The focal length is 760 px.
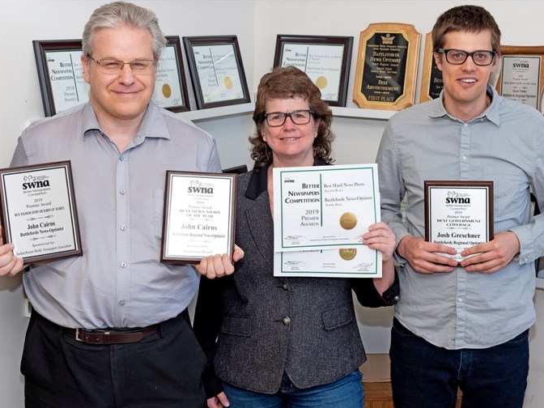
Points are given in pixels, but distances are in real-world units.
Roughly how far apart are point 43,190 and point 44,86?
61cm

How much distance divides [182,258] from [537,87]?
1.77 m

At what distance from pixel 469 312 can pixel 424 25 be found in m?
1.58

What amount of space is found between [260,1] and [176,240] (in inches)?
82.8

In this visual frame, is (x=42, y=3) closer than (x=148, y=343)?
No

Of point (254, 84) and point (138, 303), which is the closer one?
point (138, 303)

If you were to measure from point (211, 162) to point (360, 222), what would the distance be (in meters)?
0.47

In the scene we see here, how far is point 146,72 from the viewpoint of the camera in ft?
6.76

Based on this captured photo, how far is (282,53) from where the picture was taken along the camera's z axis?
3537 mm

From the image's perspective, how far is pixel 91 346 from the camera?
2047mm

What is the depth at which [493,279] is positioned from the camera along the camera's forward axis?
7.50ft

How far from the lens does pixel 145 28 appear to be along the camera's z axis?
205cm

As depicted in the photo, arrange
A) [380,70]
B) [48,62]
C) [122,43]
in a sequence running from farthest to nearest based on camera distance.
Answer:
1. [380,70]
2. [48,62]
3. [122,43]

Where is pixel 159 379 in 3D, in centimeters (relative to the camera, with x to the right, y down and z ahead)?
(-31, 49, 210)

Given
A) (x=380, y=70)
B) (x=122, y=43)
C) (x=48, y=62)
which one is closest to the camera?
(x=122, y=43)

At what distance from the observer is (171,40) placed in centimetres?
311

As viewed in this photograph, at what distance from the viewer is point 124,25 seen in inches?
79.7

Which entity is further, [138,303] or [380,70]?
[380,70]

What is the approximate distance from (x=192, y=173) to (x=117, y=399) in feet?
2.11

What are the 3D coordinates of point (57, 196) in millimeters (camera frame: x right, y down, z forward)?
(-573, -20, 2030)

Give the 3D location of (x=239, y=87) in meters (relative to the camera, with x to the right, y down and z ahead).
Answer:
(-0.15, -0.53, 3.48)

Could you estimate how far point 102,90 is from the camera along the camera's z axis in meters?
2.04

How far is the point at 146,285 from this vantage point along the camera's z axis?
2057 millimetres
